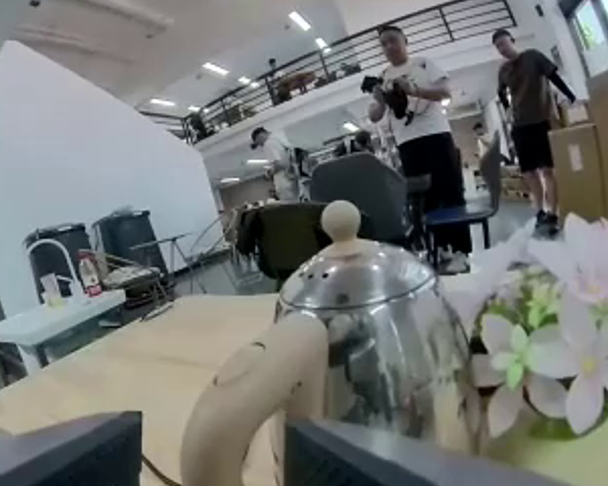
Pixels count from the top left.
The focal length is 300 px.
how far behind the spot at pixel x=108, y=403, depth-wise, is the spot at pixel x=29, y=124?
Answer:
1.66 meters
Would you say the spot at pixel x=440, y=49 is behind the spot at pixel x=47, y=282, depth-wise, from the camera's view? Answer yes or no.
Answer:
yes
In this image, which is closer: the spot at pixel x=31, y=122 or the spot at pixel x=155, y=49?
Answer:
the spot at pixel x=31, y=122
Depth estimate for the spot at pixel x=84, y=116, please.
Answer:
2.87 meters
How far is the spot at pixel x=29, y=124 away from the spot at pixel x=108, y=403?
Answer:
3.16 meters
